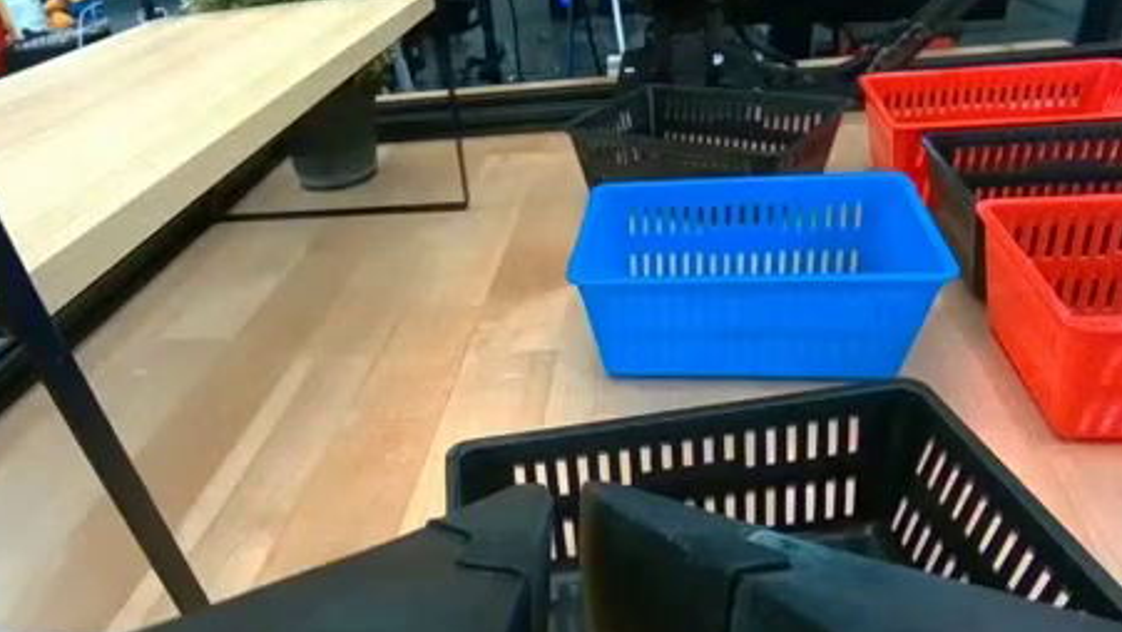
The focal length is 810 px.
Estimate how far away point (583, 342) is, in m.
0.418
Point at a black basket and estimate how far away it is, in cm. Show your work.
Pixel: (680, 148)
Endpoints: (573, 138), (839, 121)
Apparent span = sqrt((839 - 573)**2 + (138 - 121)**2) = 267 px
Actual span ~ 17.3 cm
Depth = focal length * actual span / apparent span = 810 * 17.3 / 267 = 52.5 cm
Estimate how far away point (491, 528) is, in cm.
7.5
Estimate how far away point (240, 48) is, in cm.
40.6
